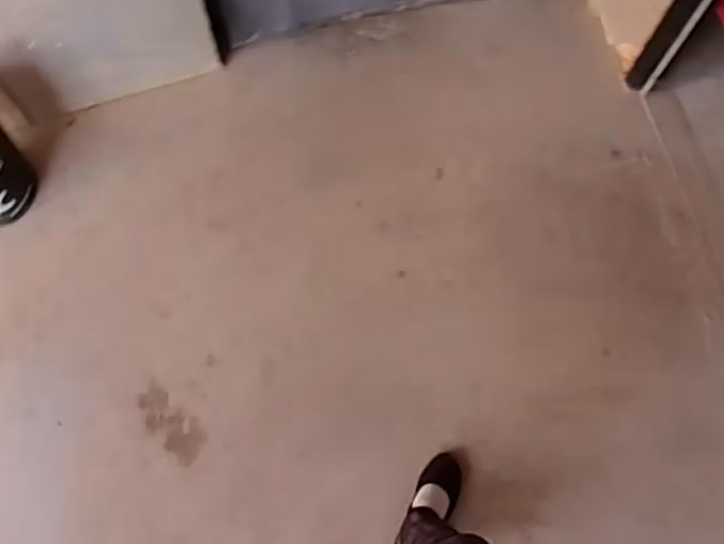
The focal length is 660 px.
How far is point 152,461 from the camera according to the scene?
130.8cm

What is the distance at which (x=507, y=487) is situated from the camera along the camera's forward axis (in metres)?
1.261

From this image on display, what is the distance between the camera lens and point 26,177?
1.404 m

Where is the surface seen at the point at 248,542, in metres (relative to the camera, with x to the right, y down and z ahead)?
(-0.245, 0.545, 1.260)

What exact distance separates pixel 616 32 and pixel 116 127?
4.281 ft

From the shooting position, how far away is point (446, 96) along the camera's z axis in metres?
1.563

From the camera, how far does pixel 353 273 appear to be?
4.615 feet

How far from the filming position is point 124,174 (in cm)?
149.6

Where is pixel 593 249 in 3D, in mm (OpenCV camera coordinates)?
(520, -50, 1431)

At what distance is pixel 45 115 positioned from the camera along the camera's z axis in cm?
146.2

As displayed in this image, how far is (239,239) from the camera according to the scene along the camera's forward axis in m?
1.436

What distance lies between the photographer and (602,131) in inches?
59.72

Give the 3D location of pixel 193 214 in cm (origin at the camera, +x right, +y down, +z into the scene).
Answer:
(-38.3, -12.8, 145.7)
